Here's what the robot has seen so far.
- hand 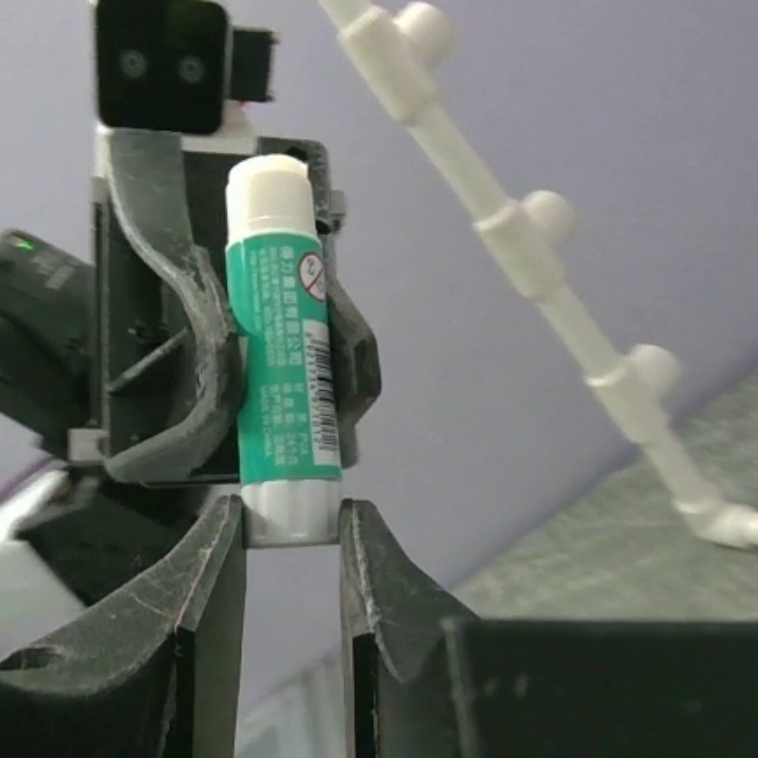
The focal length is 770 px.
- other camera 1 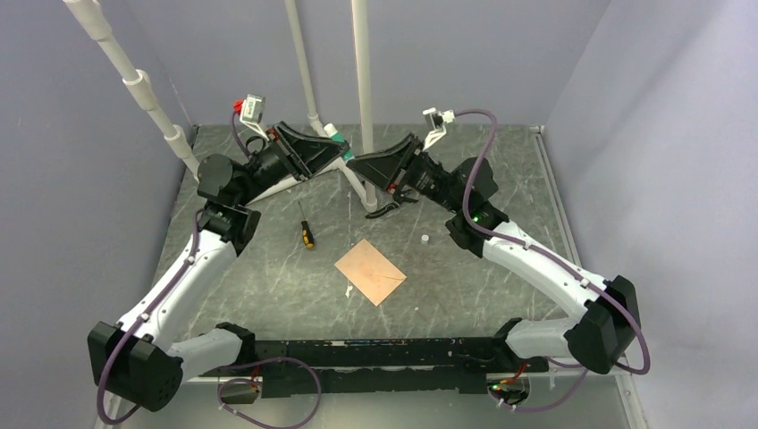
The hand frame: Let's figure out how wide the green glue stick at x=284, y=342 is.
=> approximately 0.6 inches
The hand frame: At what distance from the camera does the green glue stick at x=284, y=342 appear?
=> approximately 5.6 inches
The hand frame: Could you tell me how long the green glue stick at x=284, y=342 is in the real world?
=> approximately 3.1 inches
